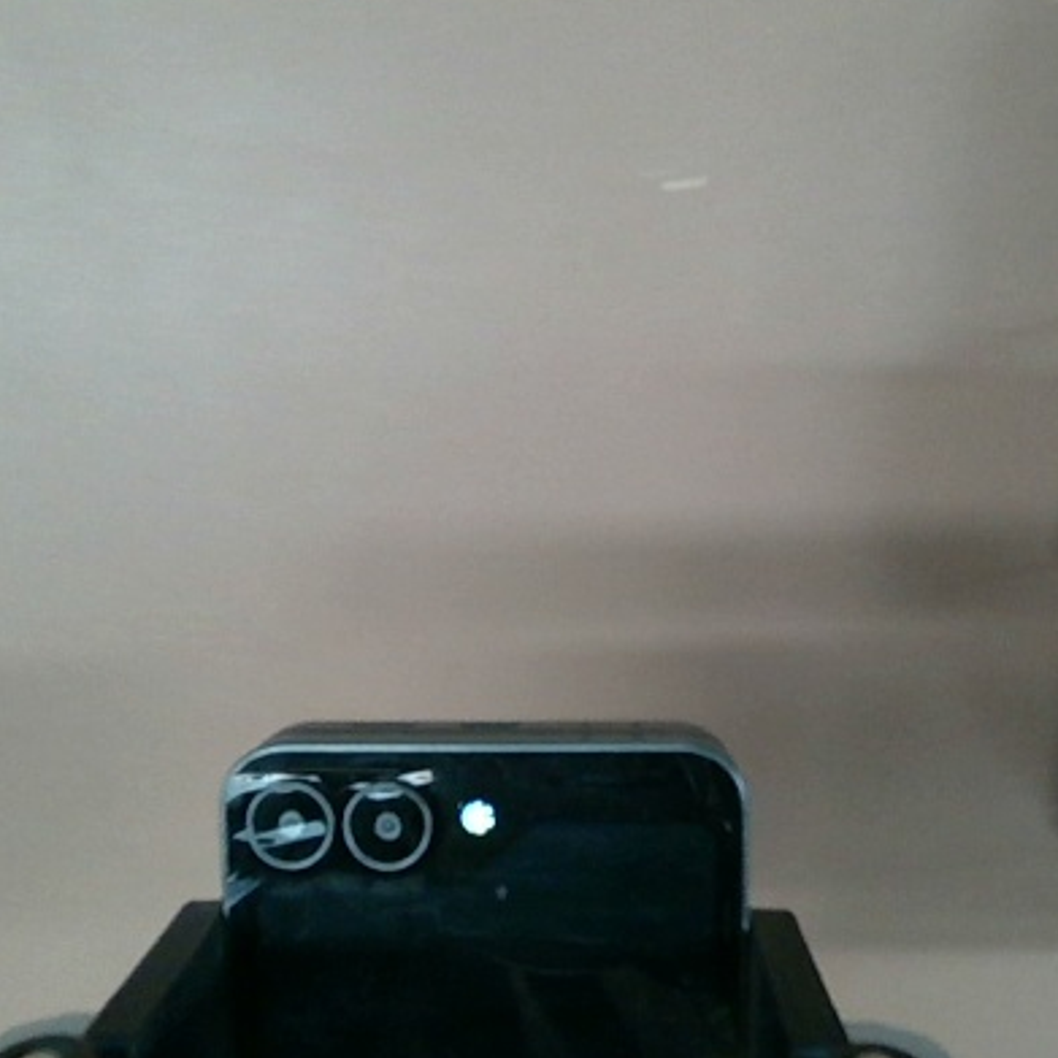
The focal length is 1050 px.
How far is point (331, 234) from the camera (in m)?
0.33
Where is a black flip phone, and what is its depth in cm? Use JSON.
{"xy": [485, 918], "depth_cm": 13.9}
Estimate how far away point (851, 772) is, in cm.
38.2
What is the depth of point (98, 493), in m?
0.34
